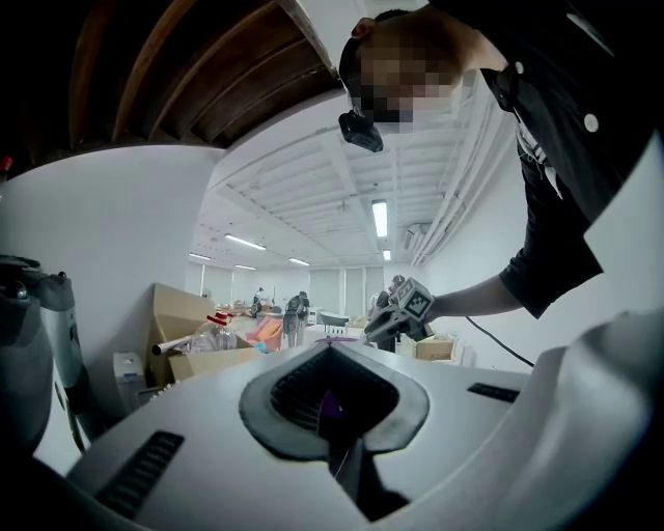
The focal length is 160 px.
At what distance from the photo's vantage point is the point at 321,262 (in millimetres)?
4866

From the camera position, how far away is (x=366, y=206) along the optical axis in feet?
7.789

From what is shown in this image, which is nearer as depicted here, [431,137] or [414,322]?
[414,322]

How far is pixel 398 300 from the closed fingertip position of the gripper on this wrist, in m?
0.317

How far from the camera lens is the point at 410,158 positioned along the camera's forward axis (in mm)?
1421

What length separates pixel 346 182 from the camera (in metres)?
1.655

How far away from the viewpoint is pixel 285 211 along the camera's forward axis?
273.8cm

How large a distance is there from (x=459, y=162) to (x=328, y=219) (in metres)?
2.341

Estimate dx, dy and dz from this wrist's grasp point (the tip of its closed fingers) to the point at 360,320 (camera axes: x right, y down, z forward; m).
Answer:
(1.047, 1.708, 4.688)

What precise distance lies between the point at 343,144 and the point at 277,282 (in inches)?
187.17

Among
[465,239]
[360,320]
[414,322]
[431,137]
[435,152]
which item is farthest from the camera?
[360,320]

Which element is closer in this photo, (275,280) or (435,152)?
(435,152)

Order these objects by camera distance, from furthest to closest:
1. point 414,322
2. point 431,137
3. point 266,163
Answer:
point 266,163
point 431,137
point 414,322

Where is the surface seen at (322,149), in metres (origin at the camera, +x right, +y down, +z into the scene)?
(-0.056, -1.232, 1.435)

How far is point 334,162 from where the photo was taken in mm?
1375

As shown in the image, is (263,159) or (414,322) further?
(263,159)

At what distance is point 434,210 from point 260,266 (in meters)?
5.109

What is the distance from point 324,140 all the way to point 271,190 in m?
1.293

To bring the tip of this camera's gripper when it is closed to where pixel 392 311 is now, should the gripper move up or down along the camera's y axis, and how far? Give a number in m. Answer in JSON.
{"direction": "down", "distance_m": 0.069}

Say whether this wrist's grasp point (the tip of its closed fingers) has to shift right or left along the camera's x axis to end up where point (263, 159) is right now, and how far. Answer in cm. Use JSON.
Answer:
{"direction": "left", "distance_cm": 61.5}

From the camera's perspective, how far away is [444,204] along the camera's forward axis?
161.1cm

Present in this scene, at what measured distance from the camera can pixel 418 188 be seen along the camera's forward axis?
191.1 cm

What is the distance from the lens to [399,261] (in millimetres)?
4728

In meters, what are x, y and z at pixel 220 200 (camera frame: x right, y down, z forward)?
(-1.767, -1.084, 2.188)

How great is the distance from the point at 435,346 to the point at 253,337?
10.769 feet

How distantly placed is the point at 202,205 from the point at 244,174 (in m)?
1.274

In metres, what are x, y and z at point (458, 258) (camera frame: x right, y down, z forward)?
(2.350, -0.132, 2.344)
